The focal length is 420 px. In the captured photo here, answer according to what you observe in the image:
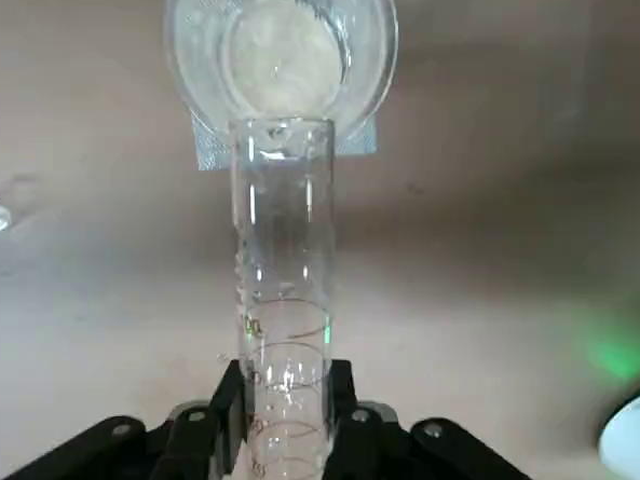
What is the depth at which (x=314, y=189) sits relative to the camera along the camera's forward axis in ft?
0.390

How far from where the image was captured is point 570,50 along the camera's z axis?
0.413 meters

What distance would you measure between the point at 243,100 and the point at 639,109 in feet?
1.368

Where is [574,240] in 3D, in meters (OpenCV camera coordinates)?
(0.293, 0.000, 0.482)

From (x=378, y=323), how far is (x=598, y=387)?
0.326m

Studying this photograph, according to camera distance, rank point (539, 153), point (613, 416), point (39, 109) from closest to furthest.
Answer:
point (39, 109), point (539, 153), point (613, 416)

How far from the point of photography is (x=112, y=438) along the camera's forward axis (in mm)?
97

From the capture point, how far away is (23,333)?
0.462m

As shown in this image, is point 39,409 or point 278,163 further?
point 39,409

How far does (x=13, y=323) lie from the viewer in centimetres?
45.7

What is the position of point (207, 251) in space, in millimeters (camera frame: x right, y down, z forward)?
(-121, 13, 450)

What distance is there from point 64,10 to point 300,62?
248 mm

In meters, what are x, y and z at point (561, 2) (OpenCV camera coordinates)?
(0.228, -0.224, 0.398)

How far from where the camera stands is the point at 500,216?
46.5 centimetres

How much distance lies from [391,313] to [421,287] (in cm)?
4.7

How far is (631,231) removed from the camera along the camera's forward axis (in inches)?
19.08

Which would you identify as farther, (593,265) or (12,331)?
(593,265)

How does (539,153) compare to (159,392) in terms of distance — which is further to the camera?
(159,392)

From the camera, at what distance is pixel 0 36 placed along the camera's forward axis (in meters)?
0.367

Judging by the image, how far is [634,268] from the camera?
502mm

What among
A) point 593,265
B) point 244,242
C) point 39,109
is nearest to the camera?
point 244,242

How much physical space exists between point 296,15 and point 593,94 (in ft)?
1.103

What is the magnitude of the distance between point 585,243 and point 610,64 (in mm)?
191
